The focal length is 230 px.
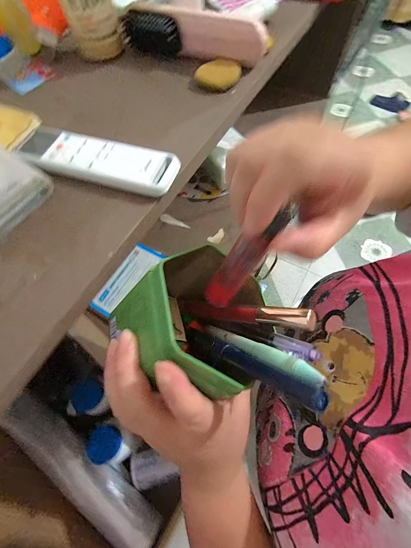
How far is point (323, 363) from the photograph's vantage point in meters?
0.212

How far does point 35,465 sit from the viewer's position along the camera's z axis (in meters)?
0.338

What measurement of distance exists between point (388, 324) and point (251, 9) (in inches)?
16.47

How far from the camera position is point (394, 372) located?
0.170 metres

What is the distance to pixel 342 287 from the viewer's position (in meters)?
0.235

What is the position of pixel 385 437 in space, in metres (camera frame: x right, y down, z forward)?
(0.116, 0.105, 0.151)

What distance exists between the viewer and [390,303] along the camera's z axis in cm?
18.9

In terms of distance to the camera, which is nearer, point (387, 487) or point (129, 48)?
point (387, 487)

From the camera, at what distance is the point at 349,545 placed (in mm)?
140

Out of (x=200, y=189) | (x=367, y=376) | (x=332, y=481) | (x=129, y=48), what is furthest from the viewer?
(x=200, y=189)

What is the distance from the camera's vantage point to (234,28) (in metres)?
0.261

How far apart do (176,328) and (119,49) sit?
14.90 inches

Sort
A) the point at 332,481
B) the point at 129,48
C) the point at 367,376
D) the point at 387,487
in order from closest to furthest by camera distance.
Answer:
1. the point at 387,487
2. the point at 332,481
3. the point at 367,376
4. the point at 129,48

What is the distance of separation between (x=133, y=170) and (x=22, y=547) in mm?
439

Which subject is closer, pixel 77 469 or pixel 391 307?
pixel 391 307

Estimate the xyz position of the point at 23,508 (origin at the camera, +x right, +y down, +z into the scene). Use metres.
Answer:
(-0.232, 0.300, 0.300)

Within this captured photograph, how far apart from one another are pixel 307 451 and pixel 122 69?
1.574ft

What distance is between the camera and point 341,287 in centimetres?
23.5

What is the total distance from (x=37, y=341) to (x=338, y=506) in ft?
0.771

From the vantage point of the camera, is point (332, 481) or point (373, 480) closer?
point (373, 480)

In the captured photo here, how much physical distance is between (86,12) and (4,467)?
59.1cm

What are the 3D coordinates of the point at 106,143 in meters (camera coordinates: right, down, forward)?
(-0.098, -0.129, 0.231)

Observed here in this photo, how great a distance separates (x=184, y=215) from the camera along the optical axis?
66.5 cm
